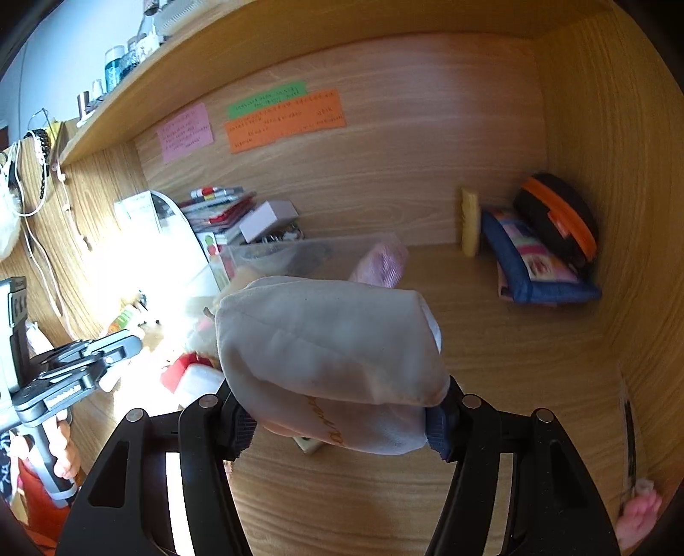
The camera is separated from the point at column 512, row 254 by 25.0 centimetres.
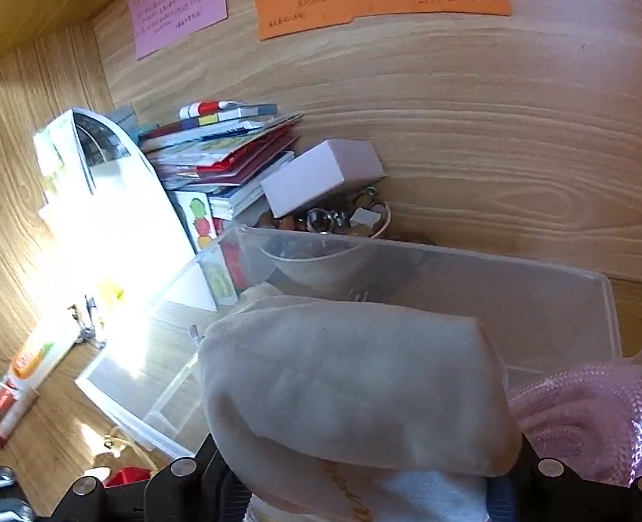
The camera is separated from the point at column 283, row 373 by 7.4 centimetres.
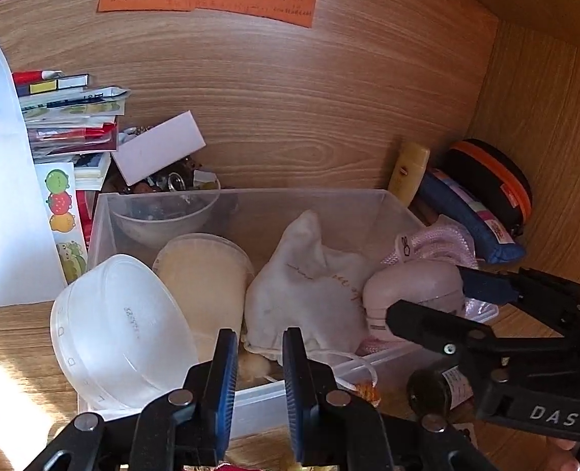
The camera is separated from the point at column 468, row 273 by 16.8 centimetres.
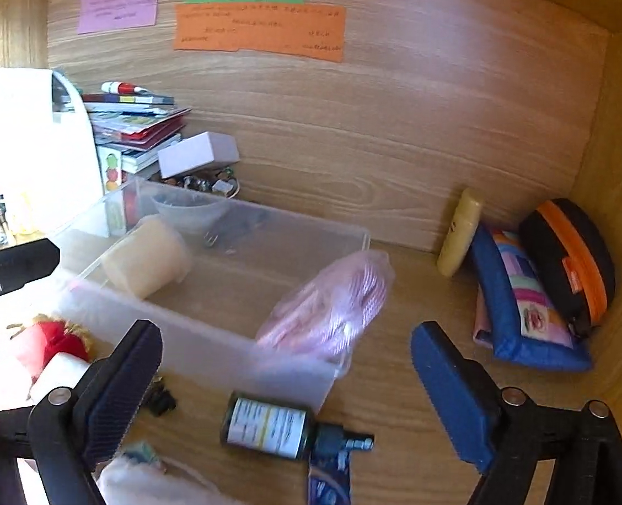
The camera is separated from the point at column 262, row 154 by 40.5 centimetres.
